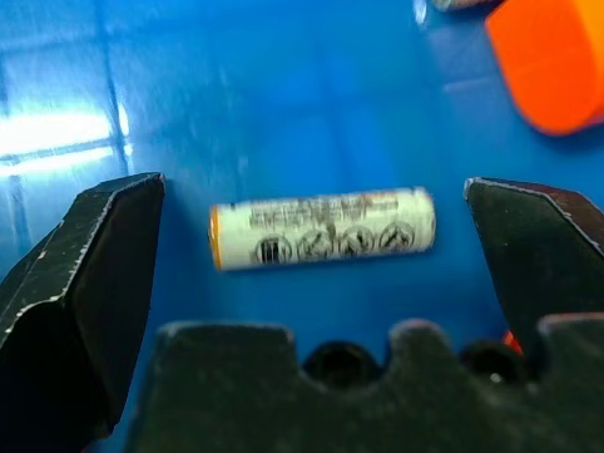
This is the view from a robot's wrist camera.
Q: How much is the width of the battery near (322, 230)?
A: 1.3 centimetres
Q: How long would the battery near (322, 230) be if I held it up to a ruler?
1. 34.0 centimetres 2. 8.7 centimetres 3. 4.4 centimetres 4. 17.2 centimetres
A: 3
Q: The battery near (322, 230) — depth?
1. 14.7 centimetres 2. 6.2 centimetres 3. 22.7 centimetres 4. 9.5 centimetres
A: 4
